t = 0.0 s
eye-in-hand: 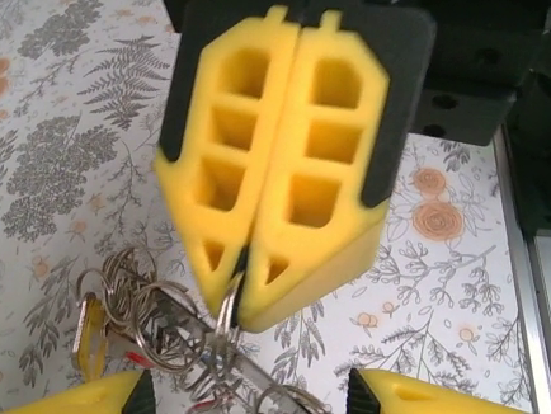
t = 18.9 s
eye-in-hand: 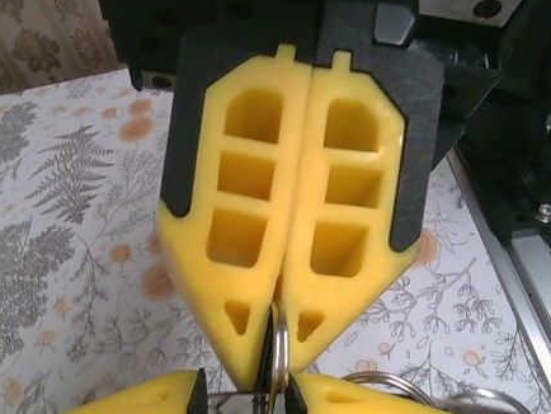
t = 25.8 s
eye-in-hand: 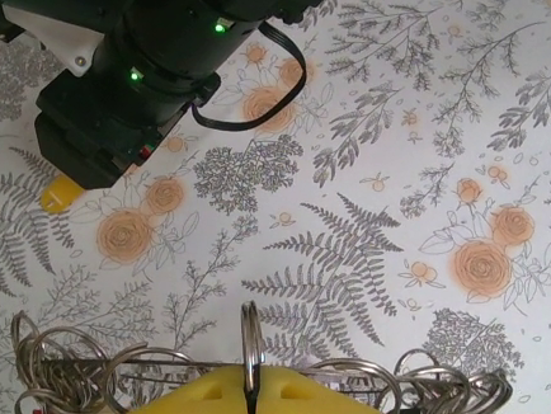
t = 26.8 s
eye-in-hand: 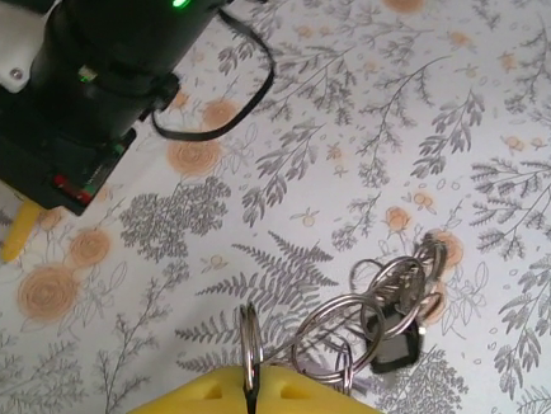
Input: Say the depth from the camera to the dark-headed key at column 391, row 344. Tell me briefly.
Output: Depth: 32 centimeters.
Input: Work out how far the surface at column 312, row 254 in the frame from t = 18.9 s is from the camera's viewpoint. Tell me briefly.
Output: Roughly 10 centimeters.
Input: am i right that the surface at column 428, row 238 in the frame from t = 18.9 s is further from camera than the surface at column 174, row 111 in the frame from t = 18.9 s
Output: yep
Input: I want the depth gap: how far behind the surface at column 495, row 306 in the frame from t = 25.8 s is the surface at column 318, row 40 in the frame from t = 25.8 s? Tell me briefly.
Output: Something like 8 centimeters.
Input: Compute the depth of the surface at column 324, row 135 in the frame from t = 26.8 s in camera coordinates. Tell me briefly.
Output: That's 40 centimeters.
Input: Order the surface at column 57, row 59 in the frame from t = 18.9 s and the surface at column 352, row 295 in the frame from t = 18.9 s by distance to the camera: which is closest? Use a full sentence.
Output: The surface at column 352, row 295 in the frame from t = 18.9 s sits closer.
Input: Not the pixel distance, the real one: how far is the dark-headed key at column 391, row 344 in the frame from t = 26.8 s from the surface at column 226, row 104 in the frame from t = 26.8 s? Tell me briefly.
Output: Around 22 centimeters.
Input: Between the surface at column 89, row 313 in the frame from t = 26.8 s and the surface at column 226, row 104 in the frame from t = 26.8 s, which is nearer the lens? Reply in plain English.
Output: the surface at column 89, row 313 in the frame from t = 26.8 s
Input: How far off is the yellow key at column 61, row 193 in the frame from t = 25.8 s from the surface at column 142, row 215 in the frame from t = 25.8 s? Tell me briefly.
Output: About 6 centimeters apart.
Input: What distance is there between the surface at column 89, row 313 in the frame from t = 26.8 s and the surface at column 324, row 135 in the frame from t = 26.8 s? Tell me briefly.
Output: I'd say 22 centimeters.
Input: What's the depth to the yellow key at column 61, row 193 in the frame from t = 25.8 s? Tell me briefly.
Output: Close to 36 centimeters.
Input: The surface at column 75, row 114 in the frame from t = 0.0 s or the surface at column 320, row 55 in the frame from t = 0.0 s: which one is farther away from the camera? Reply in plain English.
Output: The surface at column 75, row 114 in the frame from t = 0.0 s, by depth.
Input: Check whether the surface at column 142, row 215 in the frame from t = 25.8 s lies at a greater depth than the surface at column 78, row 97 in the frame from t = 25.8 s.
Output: yep
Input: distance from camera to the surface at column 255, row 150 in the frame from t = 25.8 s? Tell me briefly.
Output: I'd estimate 38 centimeters.
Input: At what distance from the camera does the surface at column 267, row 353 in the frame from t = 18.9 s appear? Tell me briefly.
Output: Looks like 9 centimeters.
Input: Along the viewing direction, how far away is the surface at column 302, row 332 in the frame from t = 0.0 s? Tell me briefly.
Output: 36 centimeters, roughly.
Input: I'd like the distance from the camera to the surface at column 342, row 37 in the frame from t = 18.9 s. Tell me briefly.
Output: I'd estimate 10 centimeters.
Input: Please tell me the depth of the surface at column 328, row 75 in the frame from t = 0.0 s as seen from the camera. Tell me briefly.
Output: Depth: 10 centimeters.
